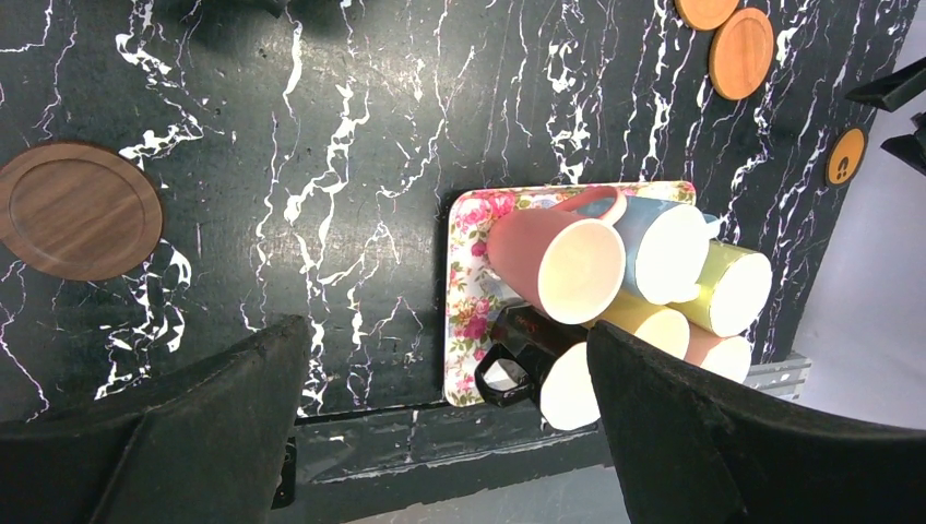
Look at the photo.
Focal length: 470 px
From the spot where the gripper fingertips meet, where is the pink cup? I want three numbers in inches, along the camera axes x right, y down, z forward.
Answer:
(3.0, -1.0, 7.7)
